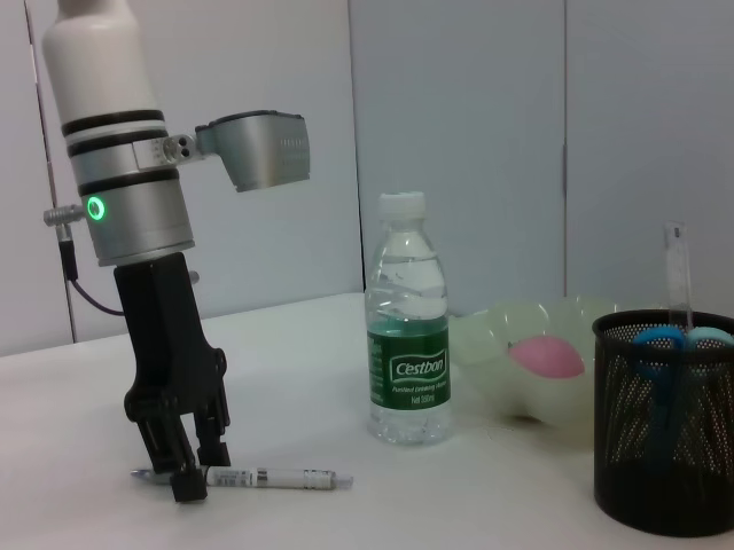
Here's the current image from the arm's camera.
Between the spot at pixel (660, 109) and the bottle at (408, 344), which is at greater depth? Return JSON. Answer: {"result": "spot at pixel (660, 109)"}
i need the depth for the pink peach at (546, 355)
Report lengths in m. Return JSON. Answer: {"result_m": 0.514}
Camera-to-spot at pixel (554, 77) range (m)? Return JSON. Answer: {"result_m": 0.670}
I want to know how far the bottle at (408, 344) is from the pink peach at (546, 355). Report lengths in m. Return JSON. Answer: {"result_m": 0.113}
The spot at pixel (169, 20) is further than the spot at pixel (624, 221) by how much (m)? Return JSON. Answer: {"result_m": 0.204}
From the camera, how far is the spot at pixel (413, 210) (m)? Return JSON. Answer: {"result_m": 0.474}
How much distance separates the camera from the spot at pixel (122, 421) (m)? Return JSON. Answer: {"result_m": 0.574}
